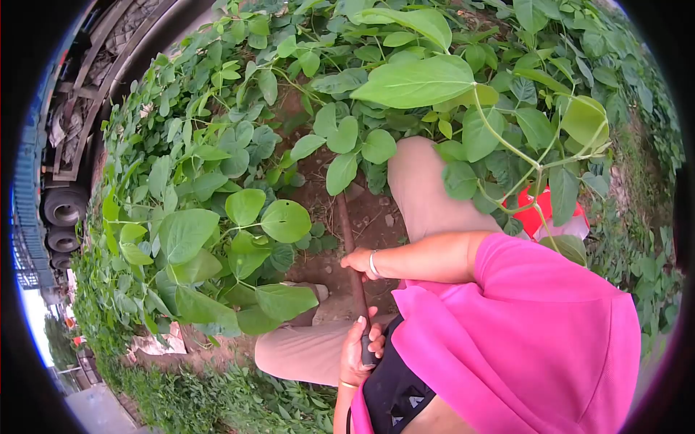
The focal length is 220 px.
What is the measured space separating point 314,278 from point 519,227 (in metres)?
0.725

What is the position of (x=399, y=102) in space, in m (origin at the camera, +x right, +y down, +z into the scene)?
(0.029, -0.072, 0.123)

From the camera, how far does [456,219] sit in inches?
14.21

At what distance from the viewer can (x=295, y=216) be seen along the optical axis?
1.028 ft

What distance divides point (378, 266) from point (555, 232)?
0.764 metres

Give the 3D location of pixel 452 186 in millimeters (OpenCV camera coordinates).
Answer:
(158, -51, 326)

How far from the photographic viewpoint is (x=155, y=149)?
0.779 m

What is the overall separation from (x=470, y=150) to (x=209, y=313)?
42.6 cm

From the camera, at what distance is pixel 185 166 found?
14.84 inches

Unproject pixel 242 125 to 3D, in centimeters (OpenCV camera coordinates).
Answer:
(-25.8, -21.8, 44.5)

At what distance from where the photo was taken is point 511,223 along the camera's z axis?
0.419 m

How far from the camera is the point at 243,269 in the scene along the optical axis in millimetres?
303

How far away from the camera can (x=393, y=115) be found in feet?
1.167

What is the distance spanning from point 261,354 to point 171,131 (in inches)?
25.64

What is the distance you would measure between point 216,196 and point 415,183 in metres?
0.410

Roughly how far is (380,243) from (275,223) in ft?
1.750

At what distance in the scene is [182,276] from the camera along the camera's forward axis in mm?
243

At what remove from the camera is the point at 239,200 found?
0.299m
